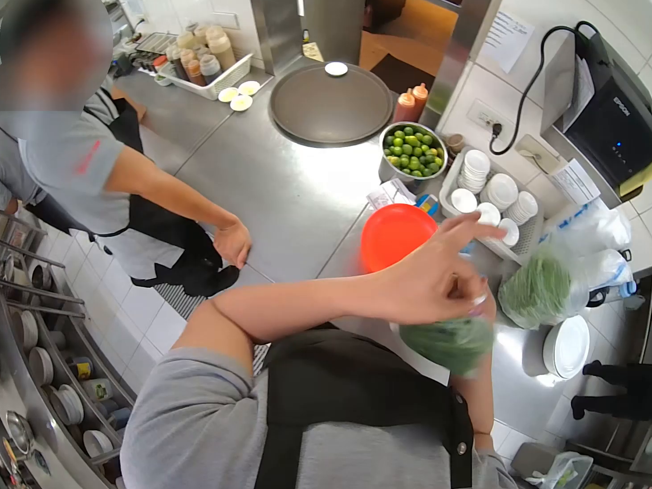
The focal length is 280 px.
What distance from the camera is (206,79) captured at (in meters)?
0.754

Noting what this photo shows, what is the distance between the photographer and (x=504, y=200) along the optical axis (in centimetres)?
60.5

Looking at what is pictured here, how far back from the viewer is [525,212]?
1.981ft

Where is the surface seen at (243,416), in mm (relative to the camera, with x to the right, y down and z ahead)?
(-68, 143, 187)

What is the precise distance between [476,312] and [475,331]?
25mm

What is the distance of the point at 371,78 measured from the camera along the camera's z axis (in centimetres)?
83.2

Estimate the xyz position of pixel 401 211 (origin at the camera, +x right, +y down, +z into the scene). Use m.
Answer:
(0.137, -0.061, 0.483)

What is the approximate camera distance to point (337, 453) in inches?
6.64

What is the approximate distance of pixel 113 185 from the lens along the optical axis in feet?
1.269

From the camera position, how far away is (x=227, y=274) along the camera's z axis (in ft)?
4.559

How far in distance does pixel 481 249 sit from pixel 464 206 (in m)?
0.144

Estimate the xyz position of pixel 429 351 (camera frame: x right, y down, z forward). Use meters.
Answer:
(0.128, 0.132, 0.303)

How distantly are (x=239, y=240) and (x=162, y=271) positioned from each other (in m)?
0.288

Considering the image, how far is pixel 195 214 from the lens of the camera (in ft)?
1.820

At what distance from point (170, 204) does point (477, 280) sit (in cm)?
55.9

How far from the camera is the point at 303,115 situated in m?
0.792

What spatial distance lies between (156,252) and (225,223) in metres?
0.238

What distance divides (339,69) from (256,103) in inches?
12.49
